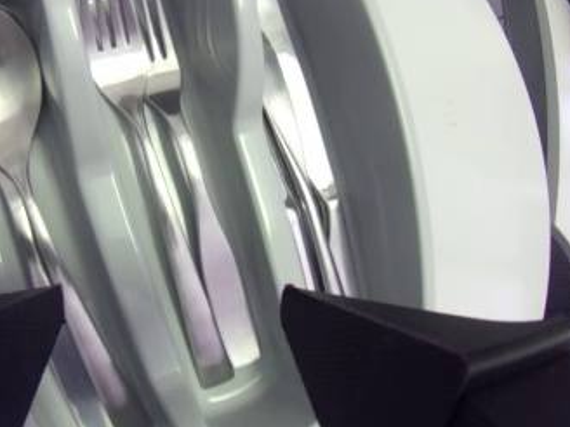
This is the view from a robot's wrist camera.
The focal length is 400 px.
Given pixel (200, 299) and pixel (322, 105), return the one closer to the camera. pixel (200, 299)
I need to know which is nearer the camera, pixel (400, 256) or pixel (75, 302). pixel (75, 302)
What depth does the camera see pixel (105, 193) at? approx. 13.3 centimeters
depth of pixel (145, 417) approx. 15.4 centimeters
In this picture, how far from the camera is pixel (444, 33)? approx. 28.3 centimeters
